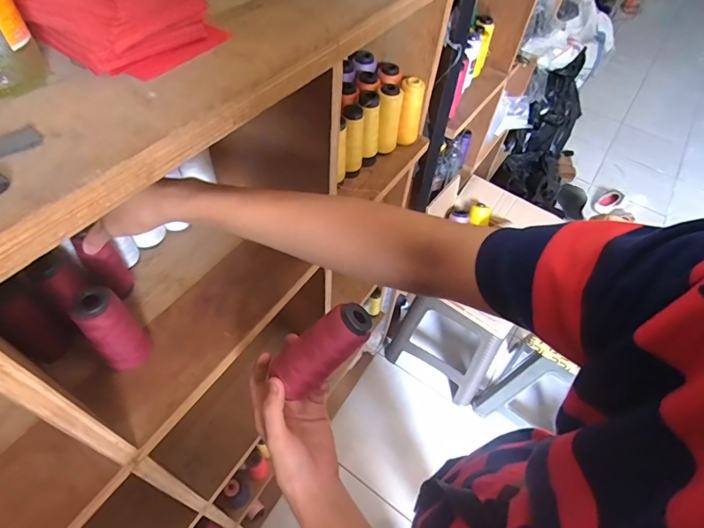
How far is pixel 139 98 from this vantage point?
0.890 feet

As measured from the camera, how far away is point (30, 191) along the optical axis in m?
0.214

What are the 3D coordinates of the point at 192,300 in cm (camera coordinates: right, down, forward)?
(-19.7, 4.6, 50.5)

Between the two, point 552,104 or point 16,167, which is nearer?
point 16,167

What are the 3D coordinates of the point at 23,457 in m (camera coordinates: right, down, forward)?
(-0.312, 0.183, 0.388)

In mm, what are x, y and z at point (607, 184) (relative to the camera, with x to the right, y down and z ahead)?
(1419, -439, 2264)

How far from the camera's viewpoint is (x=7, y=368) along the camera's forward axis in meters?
0.235

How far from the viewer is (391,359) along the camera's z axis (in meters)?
1.509

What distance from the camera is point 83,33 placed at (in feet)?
0.898

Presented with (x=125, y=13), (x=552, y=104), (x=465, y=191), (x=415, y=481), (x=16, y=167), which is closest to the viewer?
(x=16, y=167)

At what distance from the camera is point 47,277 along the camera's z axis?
39.9 centimetres

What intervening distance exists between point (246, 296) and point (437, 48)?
18.89 inches

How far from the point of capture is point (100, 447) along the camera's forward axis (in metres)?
0.349

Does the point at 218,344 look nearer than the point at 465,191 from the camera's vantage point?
Yes

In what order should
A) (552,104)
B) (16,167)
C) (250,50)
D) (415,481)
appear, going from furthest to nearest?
(552,104)
(415,481)
(250,50)
(16,167)

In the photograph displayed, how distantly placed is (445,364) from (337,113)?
110.4 cm

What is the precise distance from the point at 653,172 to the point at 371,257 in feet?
8.828

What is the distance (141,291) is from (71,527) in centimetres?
24.8

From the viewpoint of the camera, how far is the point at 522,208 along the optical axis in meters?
1.077

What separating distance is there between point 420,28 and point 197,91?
0.450m

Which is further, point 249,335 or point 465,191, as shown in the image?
point 465,191

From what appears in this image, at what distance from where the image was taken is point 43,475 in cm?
38.0

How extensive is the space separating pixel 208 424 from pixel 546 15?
1.251 m
